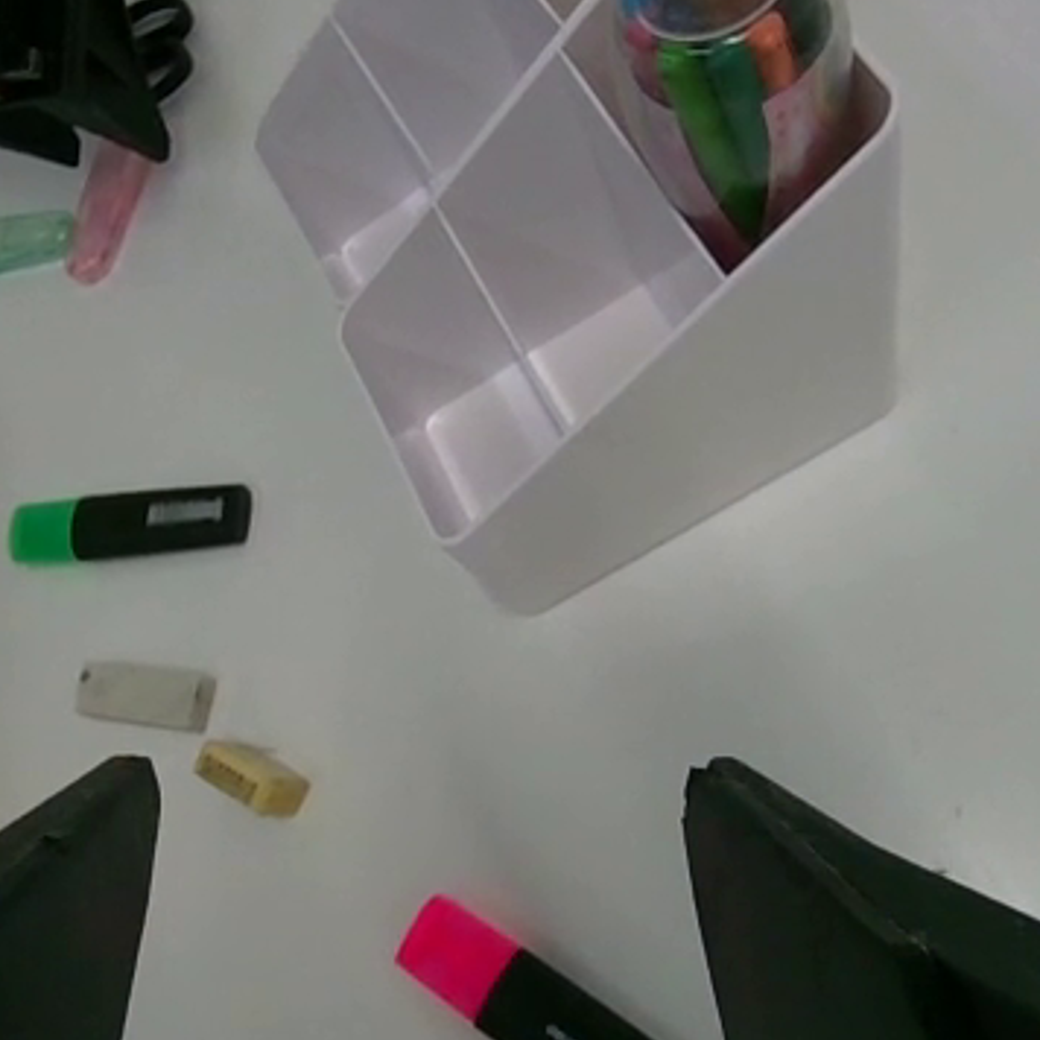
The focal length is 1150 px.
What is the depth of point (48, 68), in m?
0.43
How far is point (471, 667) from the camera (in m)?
0.39
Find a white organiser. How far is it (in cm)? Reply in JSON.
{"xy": [498, 270], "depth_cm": 37.2}
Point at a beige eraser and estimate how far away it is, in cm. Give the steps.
Location: (238, 769)
Opposite edges: (206, 748), (298, 806)
Span in pixels = √((298 - 206)² + (806 - 748)²) = 109 px
True span ≈ 3.7 cm
Depth = focal length · true span / span in pixels = 1150 · 3.7 / 109 = 39.0 cm
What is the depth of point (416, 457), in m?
0.40
